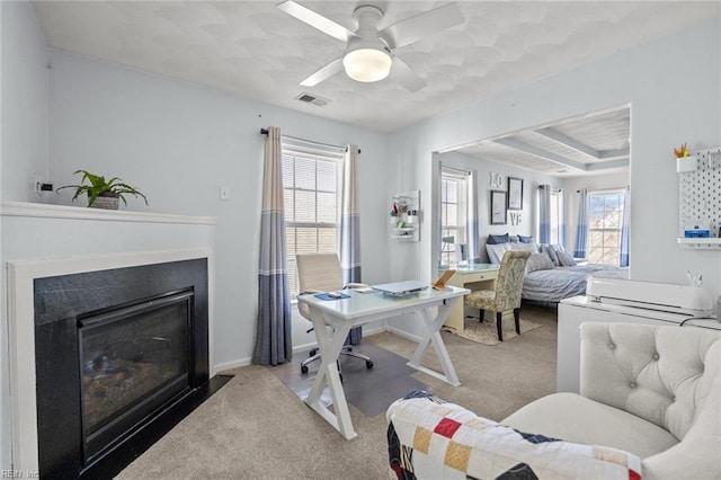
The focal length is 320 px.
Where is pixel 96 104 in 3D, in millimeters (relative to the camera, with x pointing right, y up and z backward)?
(-1917, 985, -2348)

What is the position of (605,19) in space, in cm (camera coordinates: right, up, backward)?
(144, 129, -190)

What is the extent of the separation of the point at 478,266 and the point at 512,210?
5.79 feet

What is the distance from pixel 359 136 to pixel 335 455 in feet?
10.4

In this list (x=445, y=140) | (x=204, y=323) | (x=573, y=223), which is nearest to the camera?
(x=204, y=323)

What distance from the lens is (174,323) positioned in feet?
7.79

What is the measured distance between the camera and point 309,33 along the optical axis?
2.03 metres

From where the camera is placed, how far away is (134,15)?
189 centimetres

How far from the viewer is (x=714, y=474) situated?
550mm

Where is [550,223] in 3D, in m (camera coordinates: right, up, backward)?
(3.82, 0.33, -6.51)

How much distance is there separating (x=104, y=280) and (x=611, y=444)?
2.41m

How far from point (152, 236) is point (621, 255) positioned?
24.1 feet

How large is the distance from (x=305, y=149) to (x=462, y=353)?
2686 mm

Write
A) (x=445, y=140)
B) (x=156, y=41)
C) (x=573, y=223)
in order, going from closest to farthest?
(x=156, y=41) → (x=445, y=140) → (x=573, y=223)

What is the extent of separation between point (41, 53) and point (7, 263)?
1562 millimetres

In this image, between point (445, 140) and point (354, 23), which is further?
point (445, 140)

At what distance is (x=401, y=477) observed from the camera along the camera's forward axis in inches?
28.3

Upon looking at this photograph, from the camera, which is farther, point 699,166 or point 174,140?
point 174,140

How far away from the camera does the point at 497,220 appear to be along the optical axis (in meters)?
5.54

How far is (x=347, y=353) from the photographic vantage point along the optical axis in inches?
121

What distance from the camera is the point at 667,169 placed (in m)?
2.00

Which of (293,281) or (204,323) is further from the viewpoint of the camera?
(293,281)

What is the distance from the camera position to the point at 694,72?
1.91 meters
